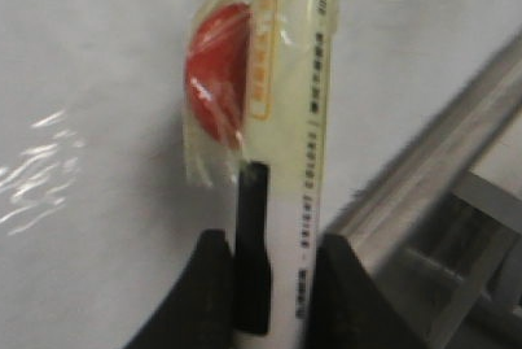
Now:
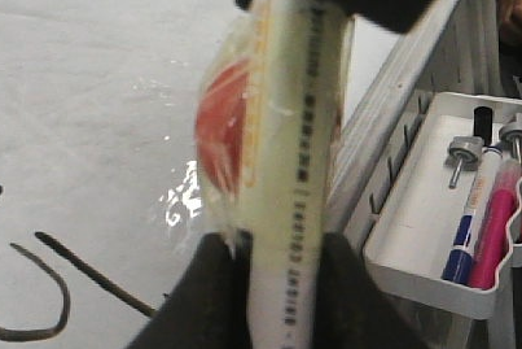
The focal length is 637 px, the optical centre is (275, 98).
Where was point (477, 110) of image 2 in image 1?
out of view
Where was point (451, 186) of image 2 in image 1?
out of view
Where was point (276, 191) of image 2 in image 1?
moved
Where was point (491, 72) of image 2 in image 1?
out of view
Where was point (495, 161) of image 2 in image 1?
out of view
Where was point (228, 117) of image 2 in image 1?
moved
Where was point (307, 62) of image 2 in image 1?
moved
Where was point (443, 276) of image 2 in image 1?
out of view
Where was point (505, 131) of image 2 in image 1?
out of view
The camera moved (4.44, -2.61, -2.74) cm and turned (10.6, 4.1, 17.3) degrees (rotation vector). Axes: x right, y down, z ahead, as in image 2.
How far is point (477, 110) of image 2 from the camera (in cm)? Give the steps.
Match in image 1: out of view, so can't triangulate
Depth by eye ≈ 53.1 cm
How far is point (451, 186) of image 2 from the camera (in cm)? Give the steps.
Match in image 1: out of view, so can't triangulate
Depth by eye ≈ 49.2 cm
